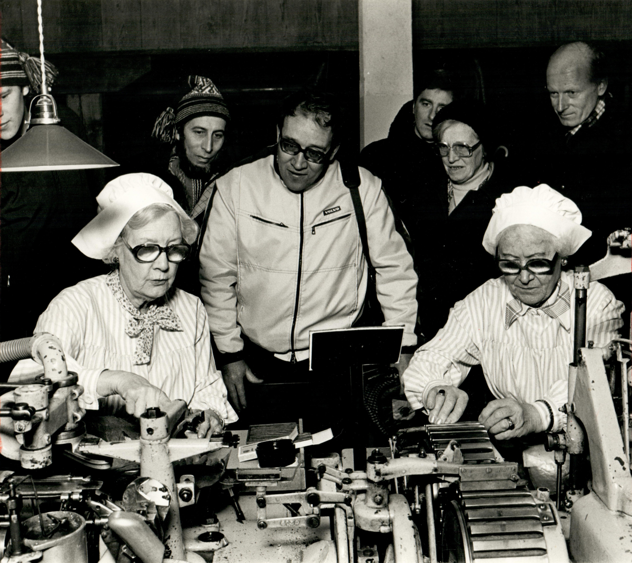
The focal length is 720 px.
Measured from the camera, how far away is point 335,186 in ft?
10.4

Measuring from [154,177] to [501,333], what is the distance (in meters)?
1.39

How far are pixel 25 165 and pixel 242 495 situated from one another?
1.22m

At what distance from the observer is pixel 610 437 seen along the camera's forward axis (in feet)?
5.62

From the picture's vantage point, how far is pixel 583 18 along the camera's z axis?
3.96 m

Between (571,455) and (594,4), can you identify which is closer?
(571,455)

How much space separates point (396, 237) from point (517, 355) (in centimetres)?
81

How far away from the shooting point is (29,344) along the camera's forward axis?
5.50 feet

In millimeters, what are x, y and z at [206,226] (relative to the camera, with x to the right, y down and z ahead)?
(-481, -241, 3172)

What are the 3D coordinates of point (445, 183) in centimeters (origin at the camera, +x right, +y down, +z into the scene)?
(59, -45, 328)

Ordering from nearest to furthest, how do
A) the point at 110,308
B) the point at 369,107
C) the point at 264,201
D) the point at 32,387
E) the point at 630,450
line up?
the point at 32,387 → the point at 630,450 → the point at 110,308 → the point at 264,201 → the point at 369,107

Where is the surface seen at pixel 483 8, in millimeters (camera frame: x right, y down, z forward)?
(944, -1535, 4055)

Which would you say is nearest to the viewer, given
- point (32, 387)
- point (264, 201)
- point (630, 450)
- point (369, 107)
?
point (32, 387)

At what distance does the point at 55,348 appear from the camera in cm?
167

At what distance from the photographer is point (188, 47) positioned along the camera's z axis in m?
4.04

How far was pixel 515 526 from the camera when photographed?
161 cm

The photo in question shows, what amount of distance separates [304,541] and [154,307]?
1.04 m

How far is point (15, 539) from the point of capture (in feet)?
4.60

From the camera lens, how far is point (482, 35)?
13.3 feet

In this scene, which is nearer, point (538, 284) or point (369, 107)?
point (538, 284)

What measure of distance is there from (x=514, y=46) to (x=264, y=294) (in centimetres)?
207

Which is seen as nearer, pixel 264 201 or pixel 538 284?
pixel 538 284

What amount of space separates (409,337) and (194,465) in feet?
4.69
